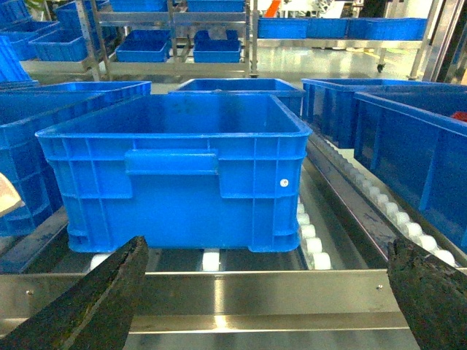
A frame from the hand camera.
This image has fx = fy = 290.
The axial distance from the jaws to the blue crate near (184, 174) is 21 centimetres.
I need to move sideways to line up with the blue crate near (184, 174), and the move is 7 centimetres to the left.
